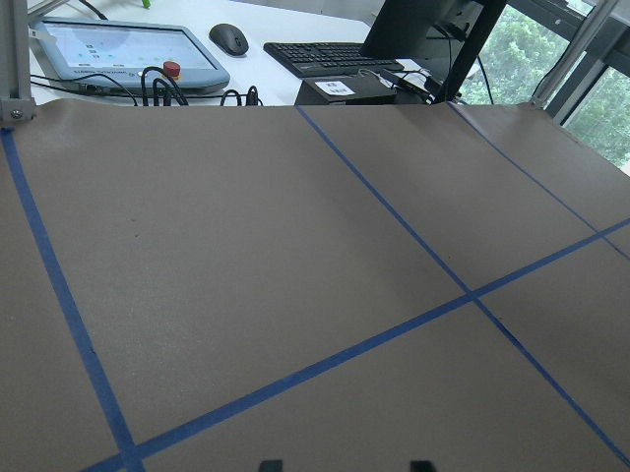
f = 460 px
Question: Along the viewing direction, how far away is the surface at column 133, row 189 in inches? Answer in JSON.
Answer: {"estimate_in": 18.4}

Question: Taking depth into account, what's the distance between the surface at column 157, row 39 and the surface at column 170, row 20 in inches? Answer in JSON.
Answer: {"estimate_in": 7.7}

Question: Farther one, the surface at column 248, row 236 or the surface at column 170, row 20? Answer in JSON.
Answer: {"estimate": "surface at column 170, row 20"}

